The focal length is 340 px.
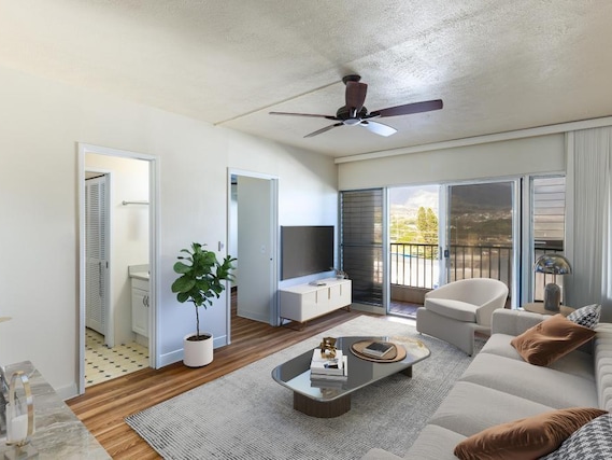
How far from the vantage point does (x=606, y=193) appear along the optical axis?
3.84 metres

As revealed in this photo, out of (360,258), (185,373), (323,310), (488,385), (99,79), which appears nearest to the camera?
(488,385)

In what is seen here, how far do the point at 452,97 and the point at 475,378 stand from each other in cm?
241

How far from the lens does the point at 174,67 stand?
252 centimetres

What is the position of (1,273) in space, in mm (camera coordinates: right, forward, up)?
(-2284, 2456, -323)

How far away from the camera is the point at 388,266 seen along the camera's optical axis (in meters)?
5.70

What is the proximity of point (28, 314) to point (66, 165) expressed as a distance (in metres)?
1.23

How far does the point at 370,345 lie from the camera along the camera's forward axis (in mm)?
3129

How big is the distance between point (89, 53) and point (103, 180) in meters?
2.01

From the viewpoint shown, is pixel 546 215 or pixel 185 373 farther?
pixel 546 215

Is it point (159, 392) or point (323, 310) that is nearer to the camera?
point (159, 392)

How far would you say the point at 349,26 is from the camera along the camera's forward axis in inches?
78.8

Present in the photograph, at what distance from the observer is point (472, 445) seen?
1.44 metres

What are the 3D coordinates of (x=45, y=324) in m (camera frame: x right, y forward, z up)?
(-2.12, 2.67, -0.77)

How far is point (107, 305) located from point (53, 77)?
2.52 meters

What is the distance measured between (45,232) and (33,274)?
342mm

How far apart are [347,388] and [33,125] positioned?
3131 millimetres

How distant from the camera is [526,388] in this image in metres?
2.15

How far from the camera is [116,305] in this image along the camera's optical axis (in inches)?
156

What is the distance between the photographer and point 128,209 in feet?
13.4

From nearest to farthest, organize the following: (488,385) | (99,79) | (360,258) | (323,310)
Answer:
1. (488,385)
2. (99,79)
3. (323,310)
4. (360,258)

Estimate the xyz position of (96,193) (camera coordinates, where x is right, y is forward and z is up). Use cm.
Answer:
(-259, 409, 45)

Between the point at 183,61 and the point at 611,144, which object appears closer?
the point at 183,61
